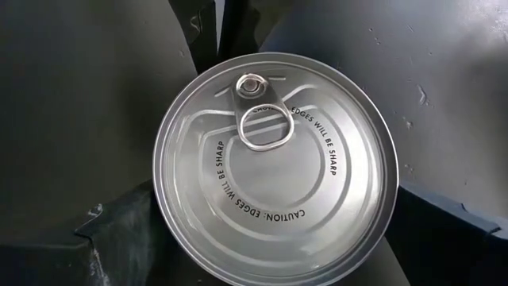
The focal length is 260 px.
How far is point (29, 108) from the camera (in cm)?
12.8
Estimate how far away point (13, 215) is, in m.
0.110
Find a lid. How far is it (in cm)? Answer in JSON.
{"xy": [275, 171], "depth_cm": 8.8}
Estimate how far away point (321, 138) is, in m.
0.090
